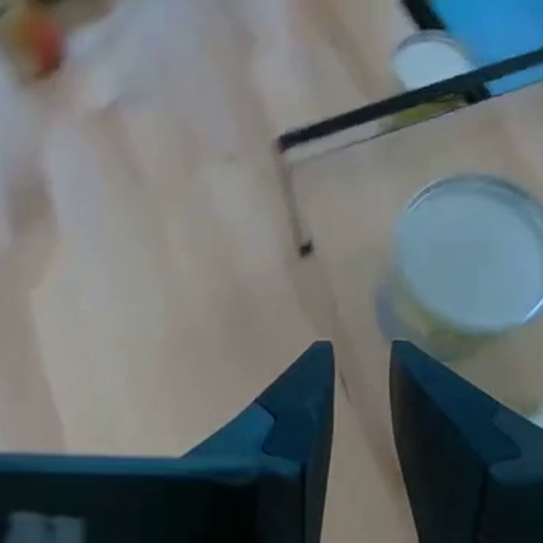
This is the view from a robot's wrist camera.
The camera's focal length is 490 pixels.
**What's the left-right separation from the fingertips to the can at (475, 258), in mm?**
right 56 mm

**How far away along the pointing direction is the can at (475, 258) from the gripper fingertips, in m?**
0.095 m

